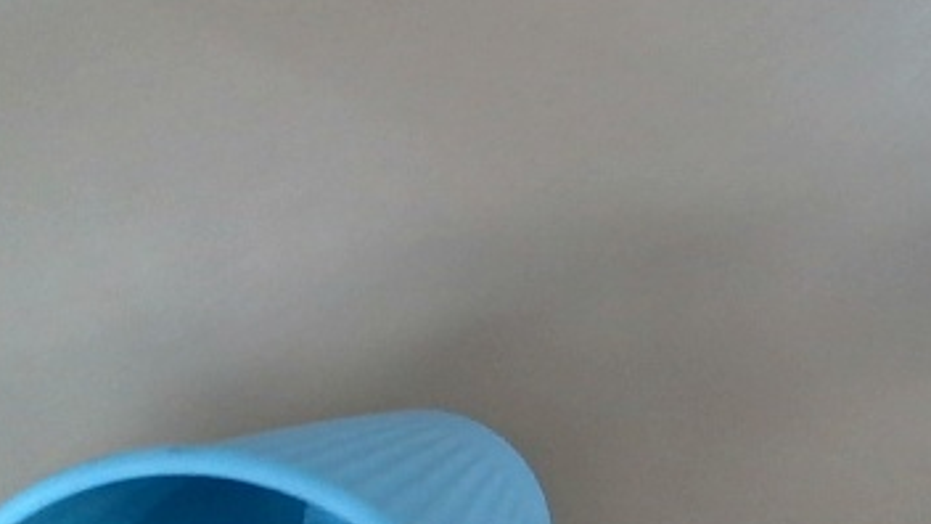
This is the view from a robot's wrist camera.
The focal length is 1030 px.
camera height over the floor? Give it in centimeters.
The camera is at 41.0 centimetres.
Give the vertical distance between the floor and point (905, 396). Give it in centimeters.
It's 0.0 centimetres up.
